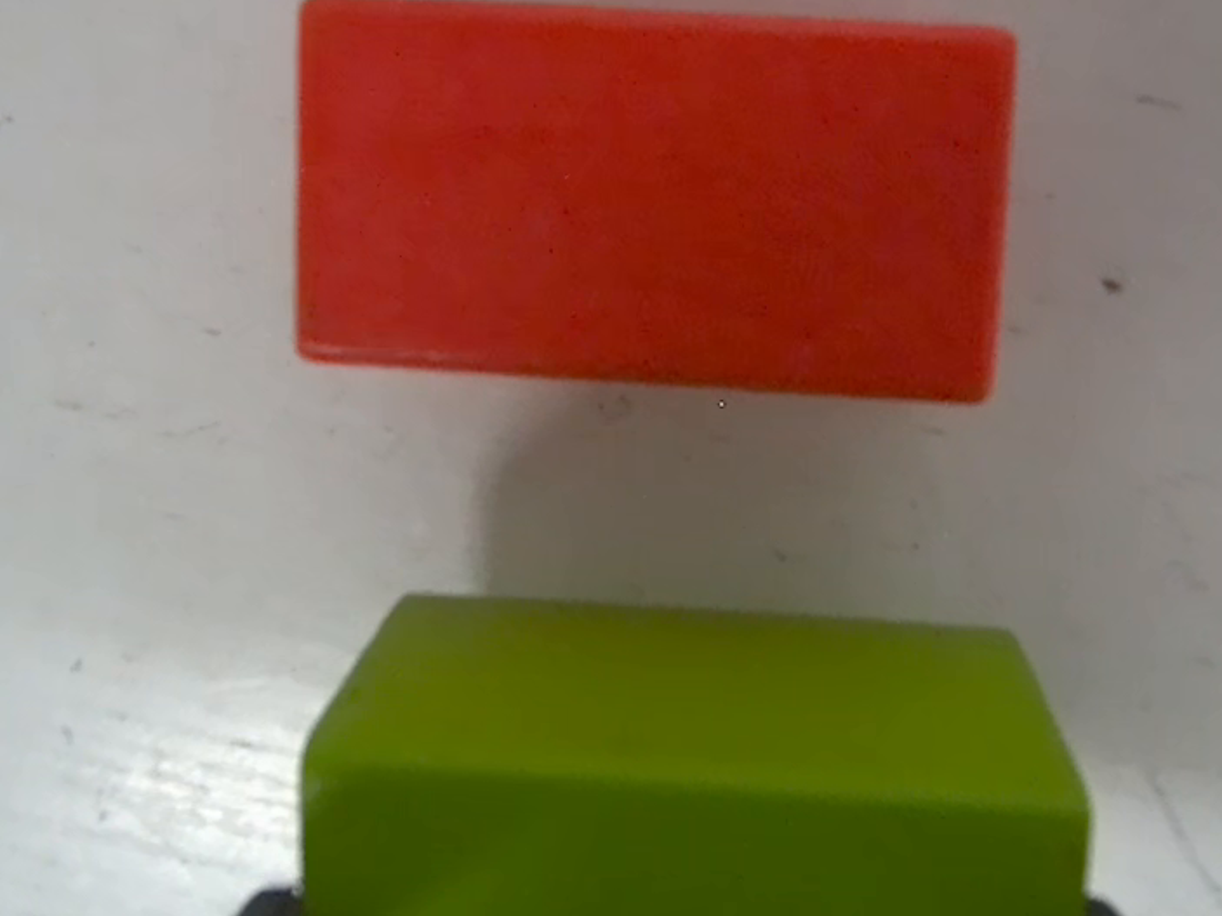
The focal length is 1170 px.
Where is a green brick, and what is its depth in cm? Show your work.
Position in the image: (694, 857)
Opposite edges: (305, 839), (1084, 895)
Apparent span = sqrt((1084 - 305)**2 + (895 - 839)**2) = 781 px
Actual span ~ 5.8 cm
Distance from the camera = focal length * actual span / apparent span = 1170 * 5.8 / 781 = 8.7 cm
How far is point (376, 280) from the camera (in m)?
0.098
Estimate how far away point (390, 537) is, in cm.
12.9
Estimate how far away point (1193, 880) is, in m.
0.131
